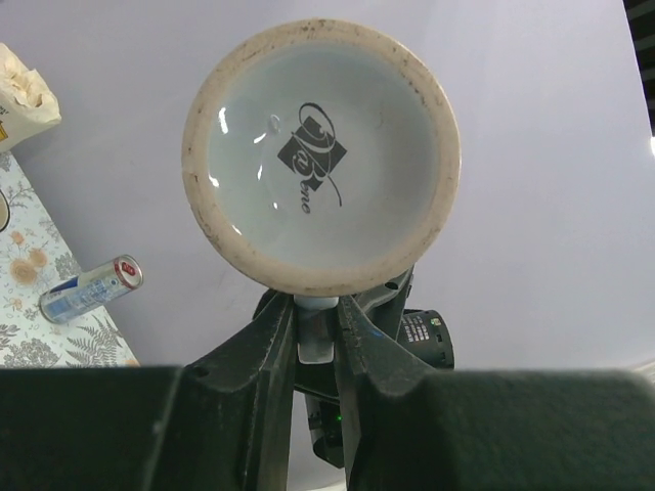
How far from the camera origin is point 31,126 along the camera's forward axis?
54.9cm

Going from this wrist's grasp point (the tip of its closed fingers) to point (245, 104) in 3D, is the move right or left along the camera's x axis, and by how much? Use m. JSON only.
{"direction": "left", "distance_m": 0.017}

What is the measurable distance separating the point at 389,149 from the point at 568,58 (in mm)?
720

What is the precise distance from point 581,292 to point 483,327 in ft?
0.627

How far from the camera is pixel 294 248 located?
10.3 centimetres

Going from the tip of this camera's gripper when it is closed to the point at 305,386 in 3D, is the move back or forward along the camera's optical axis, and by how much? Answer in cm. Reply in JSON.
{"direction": "forward", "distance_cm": 7.4}

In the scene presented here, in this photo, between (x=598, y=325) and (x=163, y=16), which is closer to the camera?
(x=163, y=16)

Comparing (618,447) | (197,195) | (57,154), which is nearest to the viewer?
(618,447)

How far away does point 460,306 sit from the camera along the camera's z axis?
2.400ft

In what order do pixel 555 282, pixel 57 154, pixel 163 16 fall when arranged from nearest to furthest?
pixel 163 16
pixel 57 154
pixel 555 282

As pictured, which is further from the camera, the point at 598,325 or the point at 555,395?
the point at 598,325

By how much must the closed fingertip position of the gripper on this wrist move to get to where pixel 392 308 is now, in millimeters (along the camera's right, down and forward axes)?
(45, 18, 92)

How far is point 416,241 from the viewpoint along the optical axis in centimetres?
10.0

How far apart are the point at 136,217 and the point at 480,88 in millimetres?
617

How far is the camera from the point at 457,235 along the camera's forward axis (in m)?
0.703

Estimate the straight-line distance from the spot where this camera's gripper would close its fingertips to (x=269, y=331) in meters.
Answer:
0.052

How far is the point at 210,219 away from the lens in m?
0.100

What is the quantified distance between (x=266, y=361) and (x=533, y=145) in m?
0.725

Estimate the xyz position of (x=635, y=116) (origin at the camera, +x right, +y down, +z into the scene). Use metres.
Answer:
(0.528, -0.223, 0.663)

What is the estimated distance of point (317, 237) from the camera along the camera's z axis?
105mm

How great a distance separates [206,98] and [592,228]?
2.607 ft

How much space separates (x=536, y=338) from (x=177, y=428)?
84.8cm

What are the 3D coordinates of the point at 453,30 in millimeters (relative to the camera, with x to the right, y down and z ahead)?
(213, -347, 629)

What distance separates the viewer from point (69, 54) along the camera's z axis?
63.4 cm

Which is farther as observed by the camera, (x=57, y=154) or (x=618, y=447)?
(x=57, y=154)

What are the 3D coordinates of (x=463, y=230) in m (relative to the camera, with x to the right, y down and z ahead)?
(0.251, -0.032, 0.702)

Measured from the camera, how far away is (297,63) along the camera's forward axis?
0.097m
